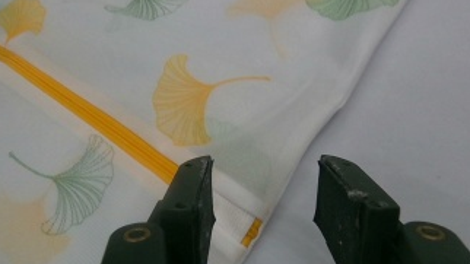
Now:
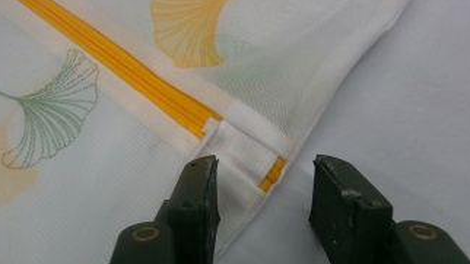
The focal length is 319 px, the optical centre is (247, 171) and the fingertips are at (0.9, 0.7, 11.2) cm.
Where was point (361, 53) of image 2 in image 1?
[320, 127]
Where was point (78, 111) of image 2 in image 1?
[98, 185]
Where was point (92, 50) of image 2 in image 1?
[109, 134]
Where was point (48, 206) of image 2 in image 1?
out of view
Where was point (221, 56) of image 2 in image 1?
[209, 135]
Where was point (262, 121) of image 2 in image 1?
[241, 189]
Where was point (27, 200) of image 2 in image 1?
[61, 260]
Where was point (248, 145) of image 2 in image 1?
[231, 209]
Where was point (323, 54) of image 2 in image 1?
[290, 130]
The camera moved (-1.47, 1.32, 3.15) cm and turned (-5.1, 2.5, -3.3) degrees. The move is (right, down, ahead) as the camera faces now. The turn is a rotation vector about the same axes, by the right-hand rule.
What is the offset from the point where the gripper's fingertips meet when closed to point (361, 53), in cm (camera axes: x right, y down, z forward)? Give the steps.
In image 1: (320, 127)
Lens distortion: small
Without the rotation = (320, 127) rotated by (5.1, -2.5, 3.3) degrees = (310, 102)
Shift in x = 310 - 361 = -51 px
Pixels from centre = 310 - 247 = 63 px
Depth = (focal length × move right - pixels from centre × move ahead) / shift = (319 × (-1.47) - 63 × 3.15) / (-51) = (-468.93 - 198.45) / (-51) = -667.38 / (-51) = 13.1 cm
Right of the camera = (x - centre x) × depth / focal length = (361 - 247) × 13.1 / 319 = 4.7 cm
Down from the camera = (y - centre y) × depth / focal length = (53 - 171) × 13.1 / 319 = -4.8 cm
Offset = (right, down, depth) - fingertips = (4.7, -4.8, 13.1) - (0.9, 0.7, 11.2) = (3.8, -5.5, 1.9) cm
Would closing now pinch that exact spot? no
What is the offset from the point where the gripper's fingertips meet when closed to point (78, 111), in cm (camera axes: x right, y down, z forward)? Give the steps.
In image 1: (98, 185)
Lens distortion: small
Without the rotation = (98, 185) rotated by (5.1, -2.5, 3.3) degrees = (81, 147)
Shift in y = 147 - 111 = 36 px
Pixels from centre = 147 - 171 = -24 px
Depth = (focal length × move down - pixels from centre × move ahead) / shift = (319 × 1.32 - (-24) × 3.15) / 36 = (421.08 - (-75.6)) / 36 = 496.68 / 36 = 13.8 cm
Right of the camera = (x - centre x) × depth / focal length = (78 - 247) × 13.8 / 319 = -7.3 cm
Down from the camera = (y - centre y) × depth / focal length = (111 - 171) × 13.8 / 319 = -2.6 cm
Offset = (right, down, depth) - fingertips = (-7.3, -2.6, 13.8) - (0.9, 0.7, 11.2) = (-8.2, -3.3, 2.6) cm
Would closing now pinch that exact spot? no
